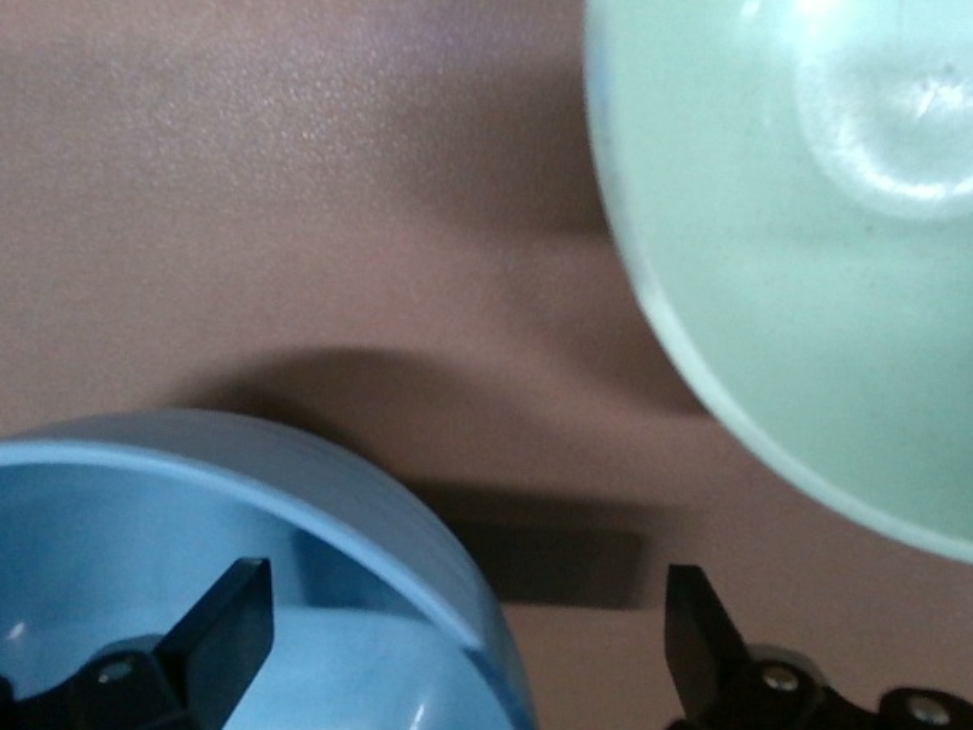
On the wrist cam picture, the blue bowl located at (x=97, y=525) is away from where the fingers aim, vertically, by 0.025 m up.
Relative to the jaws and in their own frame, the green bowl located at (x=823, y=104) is 0.067 m right, 0.109 m up and 0.034 m back.
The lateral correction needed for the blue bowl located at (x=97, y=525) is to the left.
